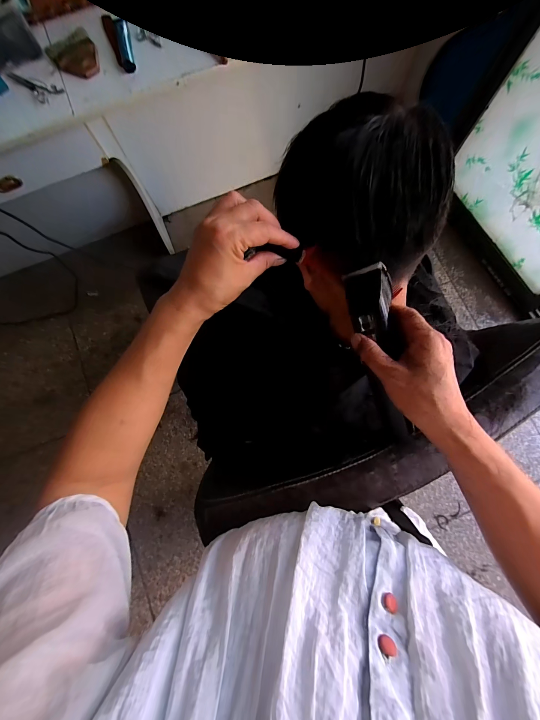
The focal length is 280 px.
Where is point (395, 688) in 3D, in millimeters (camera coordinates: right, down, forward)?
(69, 180, 153)

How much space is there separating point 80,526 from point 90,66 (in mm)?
1042

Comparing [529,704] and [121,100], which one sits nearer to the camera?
[529,704]

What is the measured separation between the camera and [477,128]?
1.13 metres

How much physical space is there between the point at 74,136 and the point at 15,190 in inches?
9.63

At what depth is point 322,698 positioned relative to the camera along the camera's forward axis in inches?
5.56

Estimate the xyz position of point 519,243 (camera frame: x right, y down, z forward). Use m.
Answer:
(1.058, -0.495, 1.184)

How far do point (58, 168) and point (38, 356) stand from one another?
2.916 ft

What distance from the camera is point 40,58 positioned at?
28.19 inches

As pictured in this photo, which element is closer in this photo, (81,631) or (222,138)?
(81,631)

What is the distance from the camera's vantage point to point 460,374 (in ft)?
1.24

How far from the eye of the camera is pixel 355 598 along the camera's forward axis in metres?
0.19

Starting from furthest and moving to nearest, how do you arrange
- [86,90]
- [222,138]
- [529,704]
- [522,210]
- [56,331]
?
1. [56,331]
2. [522,210]
3. [222,138]
4. [86,90]
5. [529,704]

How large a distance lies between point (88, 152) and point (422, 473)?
3.564ft

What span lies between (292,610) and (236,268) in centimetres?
25.3

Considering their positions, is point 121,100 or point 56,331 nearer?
point 121,100

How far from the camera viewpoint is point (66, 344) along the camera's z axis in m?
1.33

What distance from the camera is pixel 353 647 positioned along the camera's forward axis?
166 millimetres

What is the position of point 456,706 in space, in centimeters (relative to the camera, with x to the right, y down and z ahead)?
(9.8, 18.3, 14.7)

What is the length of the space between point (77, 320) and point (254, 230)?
4.661 ft

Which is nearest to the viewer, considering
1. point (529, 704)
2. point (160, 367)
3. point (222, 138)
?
point (529, 704)

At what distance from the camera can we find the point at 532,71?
91.1cm

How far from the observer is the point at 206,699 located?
144 millimetres
